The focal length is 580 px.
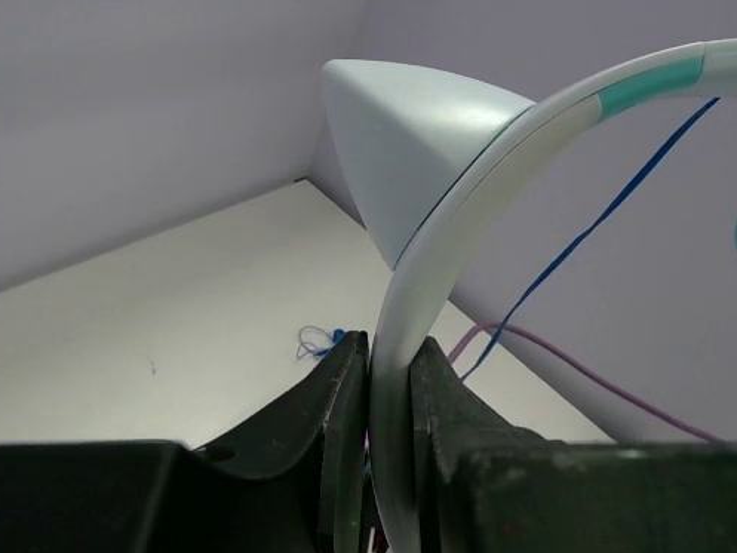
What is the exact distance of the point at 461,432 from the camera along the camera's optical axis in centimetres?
8.3

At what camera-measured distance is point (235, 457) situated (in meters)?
0.07

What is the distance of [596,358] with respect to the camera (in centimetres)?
85.5

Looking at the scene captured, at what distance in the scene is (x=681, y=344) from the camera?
2.514ft

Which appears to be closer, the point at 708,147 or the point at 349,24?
the point at 708,147

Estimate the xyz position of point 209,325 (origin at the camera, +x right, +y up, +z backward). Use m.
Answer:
(-0.209, -0.065, -0.784)

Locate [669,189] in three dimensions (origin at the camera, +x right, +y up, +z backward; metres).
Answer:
(0.380, 0.111, -0.704)

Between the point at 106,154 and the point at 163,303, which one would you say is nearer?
the point at 106,154

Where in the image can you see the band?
(527, 140)

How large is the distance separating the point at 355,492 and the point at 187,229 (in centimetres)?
83.6

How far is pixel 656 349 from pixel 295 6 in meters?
0.68

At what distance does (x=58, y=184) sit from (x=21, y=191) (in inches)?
1.60

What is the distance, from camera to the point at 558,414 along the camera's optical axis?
87.7 cm

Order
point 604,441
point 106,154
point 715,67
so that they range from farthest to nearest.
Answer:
point 604,441
point 106,154
point 715,67

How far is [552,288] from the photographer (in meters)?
0.86

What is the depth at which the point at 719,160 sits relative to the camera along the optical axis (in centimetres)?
65.6

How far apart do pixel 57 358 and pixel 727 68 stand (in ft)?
2.38

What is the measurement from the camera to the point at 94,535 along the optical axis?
32 mm
